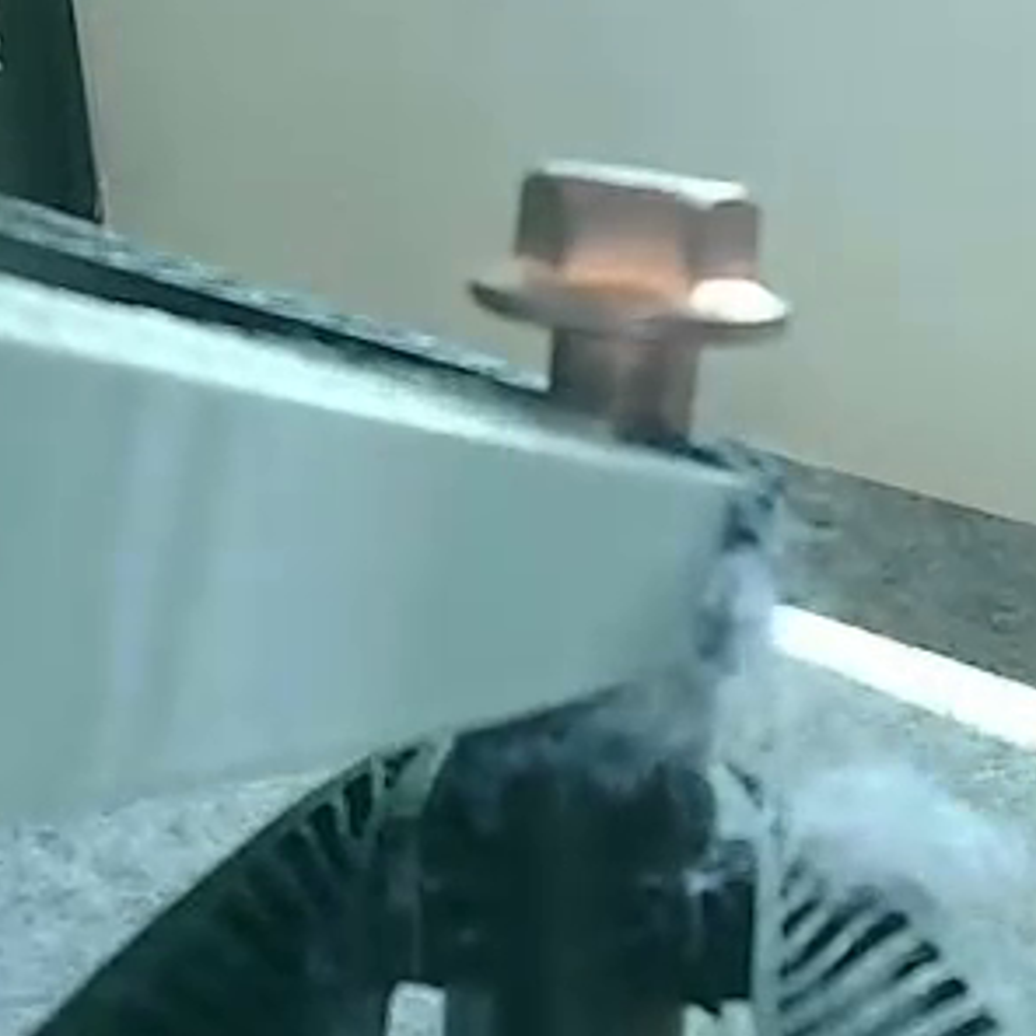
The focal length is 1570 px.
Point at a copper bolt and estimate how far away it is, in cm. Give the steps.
Position in the image: (631, 264)
Edge pixels: (578, 406), (690, 181)
Size in pixels = √((690 − 578)² + (406 − 181)²) = 251 px
True size ≈ 1.7 cm
Depth = focal length × true size / size in pixels = 1570 × 1.7 / 251 = 10.6 cm
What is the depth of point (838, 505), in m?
0.542
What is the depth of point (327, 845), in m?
0.114
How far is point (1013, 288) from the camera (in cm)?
51.3
